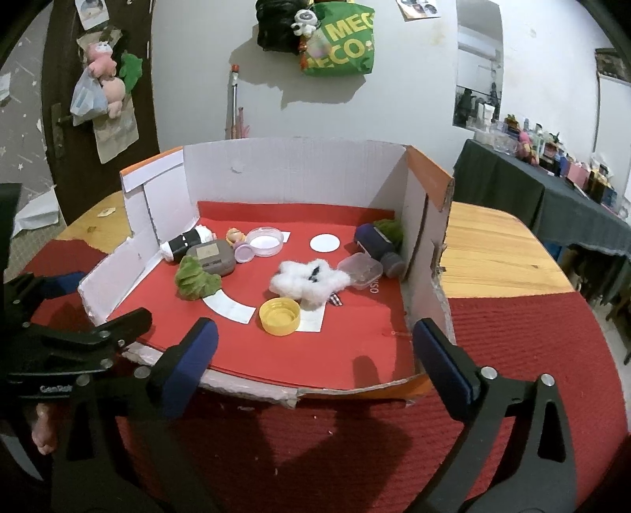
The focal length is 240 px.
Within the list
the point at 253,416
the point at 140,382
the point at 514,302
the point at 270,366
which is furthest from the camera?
the point at 514,302

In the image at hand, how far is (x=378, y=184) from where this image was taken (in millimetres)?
280

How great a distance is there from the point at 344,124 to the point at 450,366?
1192mm

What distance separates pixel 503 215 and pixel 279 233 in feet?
1.391

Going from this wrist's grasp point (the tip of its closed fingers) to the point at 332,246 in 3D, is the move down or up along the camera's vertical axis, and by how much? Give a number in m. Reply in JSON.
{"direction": "up", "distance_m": 0.041}

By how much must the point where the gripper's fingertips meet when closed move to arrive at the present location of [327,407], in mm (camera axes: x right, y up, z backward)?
(7, -63, -2)

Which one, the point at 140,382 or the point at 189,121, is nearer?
the point at 140,382

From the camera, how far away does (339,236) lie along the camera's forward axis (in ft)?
0.956

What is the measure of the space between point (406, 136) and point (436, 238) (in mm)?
1100

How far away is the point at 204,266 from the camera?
224 mm

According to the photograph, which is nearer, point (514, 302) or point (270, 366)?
point (270, 366)

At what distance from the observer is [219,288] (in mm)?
220

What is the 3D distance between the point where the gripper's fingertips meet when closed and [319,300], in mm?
71

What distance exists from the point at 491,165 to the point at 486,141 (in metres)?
0.227

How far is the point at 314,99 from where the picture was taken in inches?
39.57

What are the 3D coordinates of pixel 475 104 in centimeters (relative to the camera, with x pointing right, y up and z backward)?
(81.6, 74.3, -86.3)

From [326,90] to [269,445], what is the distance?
4.033 feet

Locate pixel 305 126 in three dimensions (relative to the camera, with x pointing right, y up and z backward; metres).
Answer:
(-0.051, 0.617, -1.093)

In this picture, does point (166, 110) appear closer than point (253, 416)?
No

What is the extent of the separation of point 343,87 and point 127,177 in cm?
107.8

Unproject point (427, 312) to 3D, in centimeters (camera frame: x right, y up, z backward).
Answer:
(8.1, -4.4, -15.9)

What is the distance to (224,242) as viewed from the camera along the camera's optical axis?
260mm

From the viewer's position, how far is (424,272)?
18.0cm

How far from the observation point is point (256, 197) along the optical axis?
314mm

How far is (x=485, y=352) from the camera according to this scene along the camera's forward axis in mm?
152

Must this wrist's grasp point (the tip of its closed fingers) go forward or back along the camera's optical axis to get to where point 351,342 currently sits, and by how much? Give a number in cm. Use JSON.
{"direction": "forward", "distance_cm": 4.3}

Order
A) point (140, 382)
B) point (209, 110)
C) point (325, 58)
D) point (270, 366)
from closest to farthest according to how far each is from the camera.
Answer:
1. point (140, 382)
2. point (270, 366)
3. point (325, 58)
4. point (209, 110)
